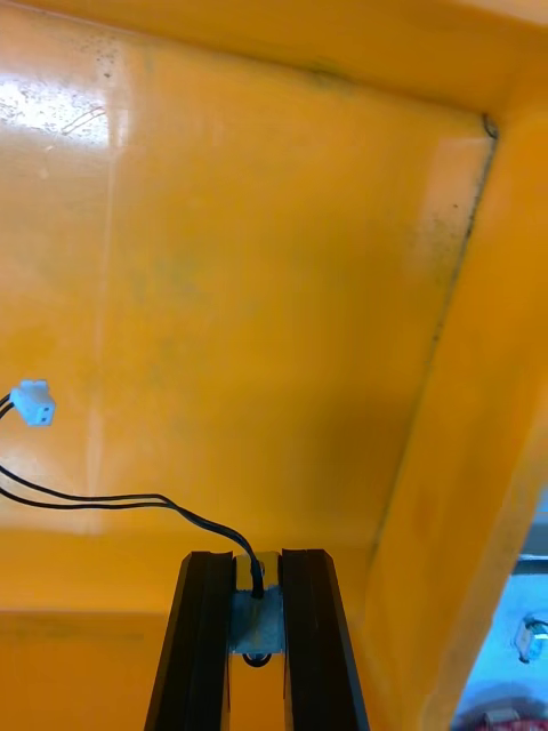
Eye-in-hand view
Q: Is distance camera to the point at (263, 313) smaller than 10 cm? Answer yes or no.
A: No.
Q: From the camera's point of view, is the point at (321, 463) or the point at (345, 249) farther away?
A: The point at (321, 463), by depth.
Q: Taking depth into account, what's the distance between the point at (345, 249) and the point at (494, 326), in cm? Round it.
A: About 7 cm apart.
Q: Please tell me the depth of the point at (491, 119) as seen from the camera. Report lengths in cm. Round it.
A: Estimated at 18 cm.
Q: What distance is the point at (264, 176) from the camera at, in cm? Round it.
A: Around 18 cm.
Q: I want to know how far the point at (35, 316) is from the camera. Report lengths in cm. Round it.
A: I'd say 19 cm.
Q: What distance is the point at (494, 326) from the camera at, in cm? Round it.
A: 18 cm or so.
